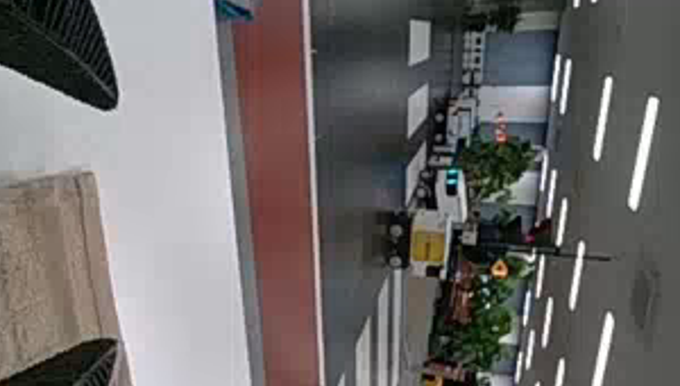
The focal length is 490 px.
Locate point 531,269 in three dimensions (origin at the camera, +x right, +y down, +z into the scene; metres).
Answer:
(5.252, 2.116, 13.779)

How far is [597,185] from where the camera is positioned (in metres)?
7.94

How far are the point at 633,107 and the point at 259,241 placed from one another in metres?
5.90

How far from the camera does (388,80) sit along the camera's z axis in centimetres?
524.7

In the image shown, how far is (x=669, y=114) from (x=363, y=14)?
3328 mm

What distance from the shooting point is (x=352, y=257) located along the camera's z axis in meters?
4.26

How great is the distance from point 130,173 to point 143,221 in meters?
0.04

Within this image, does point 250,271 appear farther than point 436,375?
No

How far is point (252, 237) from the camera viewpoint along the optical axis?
233.6 centimetres

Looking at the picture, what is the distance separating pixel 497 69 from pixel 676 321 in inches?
435.15

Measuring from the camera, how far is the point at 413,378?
8.19 meters

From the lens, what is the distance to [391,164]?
5650mm

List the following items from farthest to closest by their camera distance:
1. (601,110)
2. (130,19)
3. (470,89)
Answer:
(470,89)
(601,110)
(130,19)

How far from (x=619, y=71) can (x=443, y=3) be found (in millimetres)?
3362

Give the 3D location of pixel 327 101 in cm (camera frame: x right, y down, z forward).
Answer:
(-9.3, -61.6, 336.4)

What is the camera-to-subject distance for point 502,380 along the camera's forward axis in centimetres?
1499.9

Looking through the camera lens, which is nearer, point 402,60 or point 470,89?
point 402,60

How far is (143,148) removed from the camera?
0.33 m

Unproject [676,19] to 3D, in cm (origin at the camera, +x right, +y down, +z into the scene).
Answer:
(337.1, -173.6, 524.2)

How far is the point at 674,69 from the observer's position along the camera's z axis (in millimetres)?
5190

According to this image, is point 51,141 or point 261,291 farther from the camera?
point 261,291

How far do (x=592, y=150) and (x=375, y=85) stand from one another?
5510mm

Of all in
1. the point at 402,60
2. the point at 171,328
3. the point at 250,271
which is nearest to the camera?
the point at 171,328
